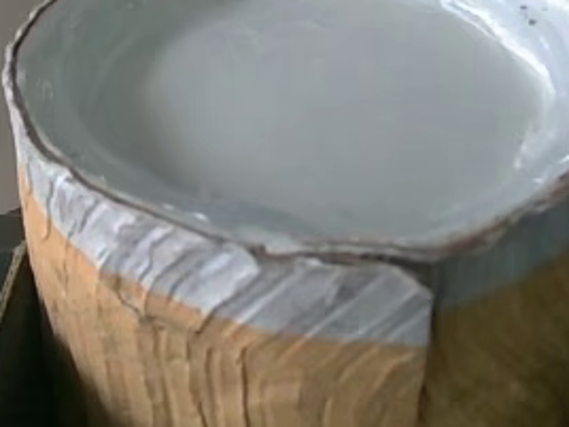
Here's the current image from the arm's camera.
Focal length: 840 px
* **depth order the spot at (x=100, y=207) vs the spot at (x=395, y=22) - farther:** the spot at (x=395, y=22)
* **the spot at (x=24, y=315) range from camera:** 7.5 cm
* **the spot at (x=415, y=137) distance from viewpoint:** 7.0 cm
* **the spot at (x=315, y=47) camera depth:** 8.0 cm
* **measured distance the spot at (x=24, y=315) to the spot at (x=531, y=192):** 4.5 cm
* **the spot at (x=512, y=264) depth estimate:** 6.0 cm
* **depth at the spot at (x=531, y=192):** 6.2 cm
